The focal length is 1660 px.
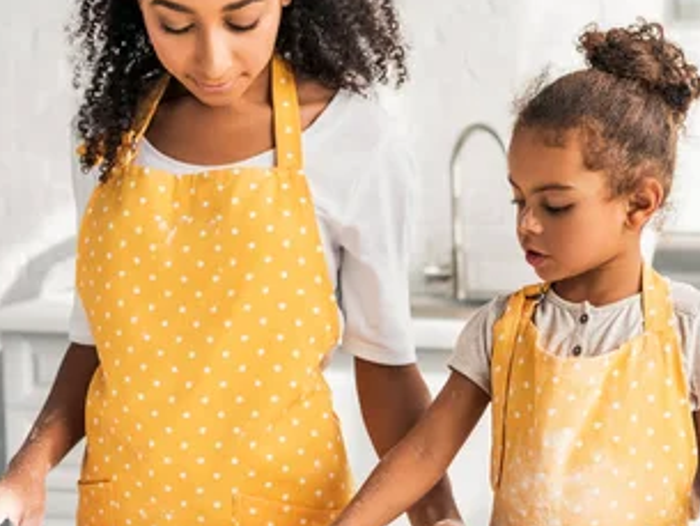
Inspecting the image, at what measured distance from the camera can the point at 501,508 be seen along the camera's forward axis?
5.45 ft

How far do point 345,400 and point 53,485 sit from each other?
648mm

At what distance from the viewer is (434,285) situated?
3.47 metres

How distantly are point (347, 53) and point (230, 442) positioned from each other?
429 mm

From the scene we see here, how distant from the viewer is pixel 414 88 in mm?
3505

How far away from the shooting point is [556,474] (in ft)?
5.31

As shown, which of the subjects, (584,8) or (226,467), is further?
(584,8)

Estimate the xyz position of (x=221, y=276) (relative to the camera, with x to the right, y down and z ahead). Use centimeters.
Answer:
(-13, 1, 172)

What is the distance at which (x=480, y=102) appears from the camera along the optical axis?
3.46 metres

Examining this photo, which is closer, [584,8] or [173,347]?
[173,347]

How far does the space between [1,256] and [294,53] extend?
2.18 m

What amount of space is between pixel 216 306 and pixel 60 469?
65.7 inches

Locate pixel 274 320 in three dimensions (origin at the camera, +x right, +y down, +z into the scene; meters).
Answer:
(-0.08, 0.06, 1.72)

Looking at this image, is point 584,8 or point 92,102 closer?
point 92,102

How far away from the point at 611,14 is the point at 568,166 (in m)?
1.85

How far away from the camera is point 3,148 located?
3792 millimetres

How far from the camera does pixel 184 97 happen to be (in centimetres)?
182

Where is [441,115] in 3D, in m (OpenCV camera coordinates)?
(0.19, -0.31, 3.49)

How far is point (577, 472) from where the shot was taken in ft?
5.30

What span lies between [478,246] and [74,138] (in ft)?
5.62

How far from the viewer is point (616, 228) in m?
1.61
